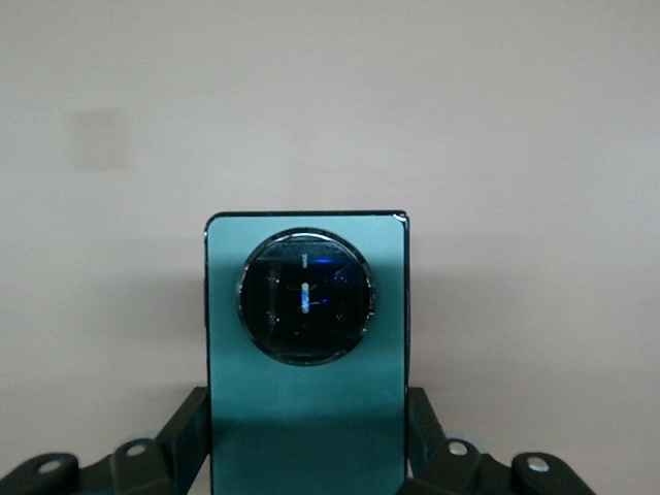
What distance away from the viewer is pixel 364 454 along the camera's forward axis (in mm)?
137

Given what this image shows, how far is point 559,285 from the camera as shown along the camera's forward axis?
8.11 inches

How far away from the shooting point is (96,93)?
191mm

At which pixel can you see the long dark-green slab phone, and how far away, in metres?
[306, 356], 0.132 metres

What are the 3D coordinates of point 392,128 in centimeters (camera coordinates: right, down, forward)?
(2.9, -6.2, 19.9)

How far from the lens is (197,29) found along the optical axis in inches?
7.57

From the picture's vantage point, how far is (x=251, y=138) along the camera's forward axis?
196 millimetres

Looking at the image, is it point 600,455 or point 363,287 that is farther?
point 600,455

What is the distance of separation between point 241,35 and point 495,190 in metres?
0.15

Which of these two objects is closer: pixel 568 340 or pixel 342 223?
pixel 342 223

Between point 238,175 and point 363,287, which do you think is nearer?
point 363,287

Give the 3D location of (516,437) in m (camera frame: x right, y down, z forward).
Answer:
(0.096, 0.098, 0.208)

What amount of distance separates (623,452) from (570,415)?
36mm

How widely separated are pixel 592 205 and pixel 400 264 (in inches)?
5.26

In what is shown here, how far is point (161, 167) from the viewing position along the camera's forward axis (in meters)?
0.19

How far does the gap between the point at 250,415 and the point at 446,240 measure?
124 mm

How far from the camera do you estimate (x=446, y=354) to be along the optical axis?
0.672 feet

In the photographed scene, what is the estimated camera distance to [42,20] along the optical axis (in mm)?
189
